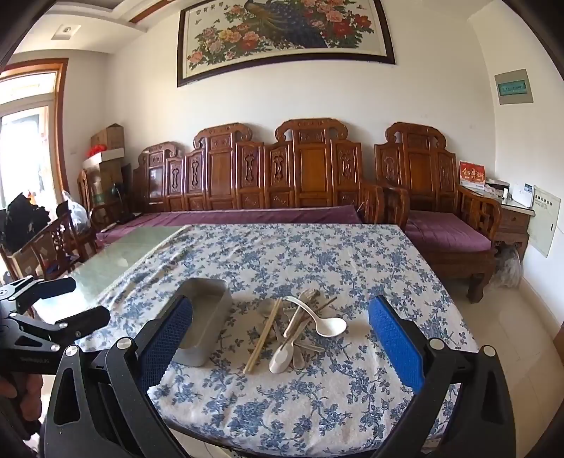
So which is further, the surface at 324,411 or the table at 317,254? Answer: The table at 317,254.
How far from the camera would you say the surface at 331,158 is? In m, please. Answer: Depth: 1.426 meters.
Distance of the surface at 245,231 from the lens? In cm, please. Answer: Estimated at 88.2 centimeters.
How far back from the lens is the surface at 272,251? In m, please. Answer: About 0.714 meters from the camera.
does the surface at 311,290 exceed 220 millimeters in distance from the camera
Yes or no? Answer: yes
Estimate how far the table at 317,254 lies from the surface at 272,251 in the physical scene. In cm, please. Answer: ~14.8 centimeters
